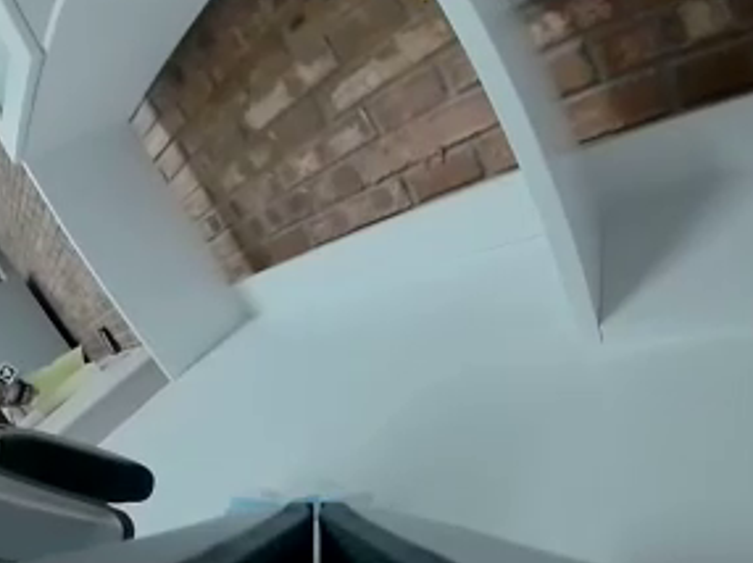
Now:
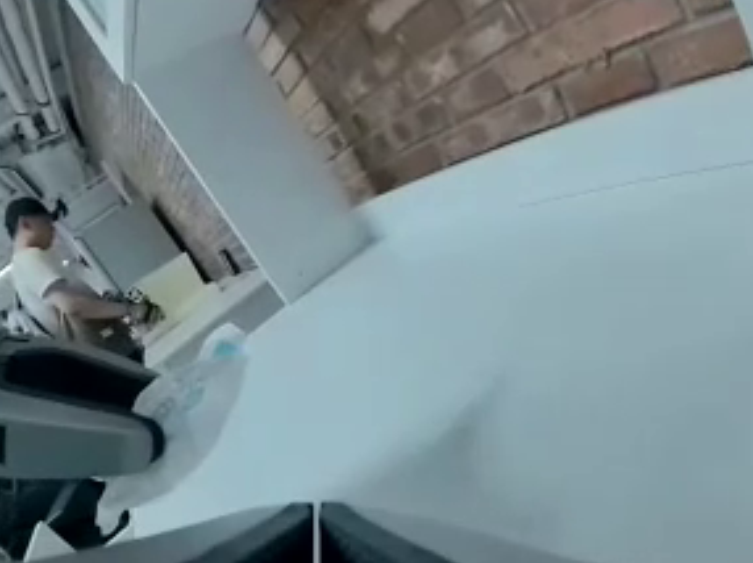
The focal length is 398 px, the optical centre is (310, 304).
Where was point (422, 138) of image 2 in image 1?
[292, 222]
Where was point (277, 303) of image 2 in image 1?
[162, 379]
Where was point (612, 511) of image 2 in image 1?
[445, 507]
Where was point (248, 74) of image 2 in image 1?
[133, 160]
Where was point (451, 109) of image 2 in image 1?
[316, 197]
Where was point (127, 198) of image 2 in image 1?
[1, 273]
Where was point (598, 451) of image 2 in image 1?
[433, 466]
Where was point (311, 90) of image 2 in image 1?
[192, 177]
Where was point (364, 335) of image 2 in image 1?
[245, 402]
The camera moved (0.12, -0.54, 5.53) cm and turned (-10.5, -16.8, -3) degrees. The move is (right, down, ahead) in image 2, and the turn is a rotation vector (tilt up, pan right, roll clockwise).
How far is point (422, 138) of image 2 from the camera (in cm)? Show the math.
Match in image 1: (292, 222)
Lens distortion: too large to triangulate
Depth by eye ≈ 64.6 cm
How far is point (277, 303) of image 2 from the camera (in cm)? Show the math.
Match in image 1: (162, 379)
Lens distortion: small
Without the rotation = (162, 379) rotated by (10.5, 16.8, 3) degrees = (285, 298)
Shift in x = 285 - 277 = 8 px, too small to triangulate
Depth by eye ≈ 136.9 cm
